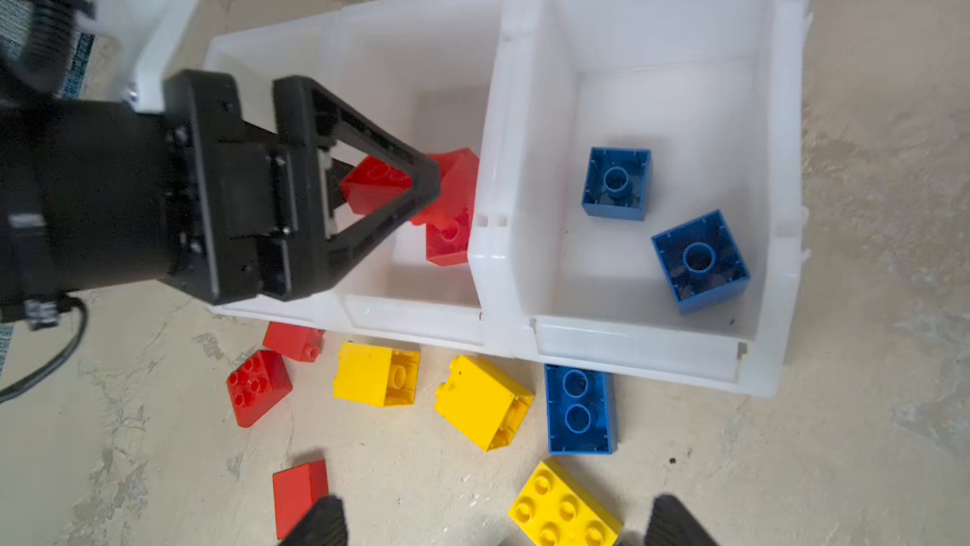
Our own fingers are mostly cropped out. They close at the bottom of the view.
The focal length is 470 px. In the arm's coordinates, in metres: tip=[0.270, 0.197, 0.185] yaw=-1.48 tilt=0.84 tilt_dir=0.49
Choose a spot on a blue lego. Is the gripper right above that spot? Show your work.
Blue lego: pixel (698, 251)
Going straight down, the gripper lands at: (632, 462)
Offset right in the image ~ 0.043 m
Offset up in the image ~ 0.089 m
Image right, in the arm's axes = (cos(yaw), sin(yaw)) = (cos(-1.48), sin(-1.48)) = (0.091, -0.996)
Image up, in the arm's axes = (-sin(yaw), cos(yaw)) = (0.996, 0.091)
Move = offset right * image right + offset up * image up = 0.043 * (0.091, -0.996) + 0.089 * (0.996, 0.091) = (0.093, -0.035) m
Target = tip + move = (0.270, 0.197) + (0.093, -0.035) = (0.363, 0.162) m
Length of the move = sqrt(0.093**2 + (-0.035)**2) = 0.099 m
Lined up (within 0.02 m)? 0.099 >= 0.02, so no
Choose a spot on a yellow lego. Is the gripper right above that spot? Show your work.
Yellow lego: pixel (558, 515)
Going straight down, the gripper lands at: (632, 462)
Offset right in the image ~ -0.033 m
Offset up in the image ~ -0.023 m
Image right, in the arm's axes = (cos(yaw), sin(yaw)) = (cos(-1.48), sin(-1.48)) = (0.091, -0.996)
Image up, in the arm's axes = (-sin(yaw), cos(yaw)) = (0.996, 0.091)
Move = offset right * image right + offset up * image up = -0.033 * (0.091, -0.996) + (-0.023) * (0.996, 0.091) = (-0.026, 0.031) m
Target = tip + move = (0.270, 0.197) + (-0.026, 0.031) = (0.244, 0.228) m
Length of the move = sqrt((-0.026)**2 + 0.031**2) = 0.040 m
Lined up (within 0.02 m)? 0.040 >= 0.02, so no
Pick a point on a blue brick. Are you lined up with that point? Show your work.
Blue brick: pixel (619, 166)
Going straight down, the gripper lands at: (632, 462)
Offset right in the image ~ 0.009 m, ignoring height (the point only appears left of the landing spot because of the viewpoint)
Offset up in the image ~ 0.141 m
Image right, in the arm's axes = (cos(yaw), sin(yaw)) = (cos(-1.48), sin(-1.48)) = (0.091, -0.996)
Image up, in the arm's axes = (-sin(yaw), cos(yaw)) = (0.996, 0.091)
Move = offset right * image right + offset up * image up = 0.009 * (0.091, -0.996) + 0.141 * (0.996, 0.091) = (0.141, 0.004) m
Target = tip + move = (0.270, 0.197) + (0.141, 0.004) = (0.411, 0.201) m
Length of the move = sqrt(0.141**2 + 0.004**2) = 0.141 m
Lined up (within 0.02 m)? 0.141 >= 0.02, so no
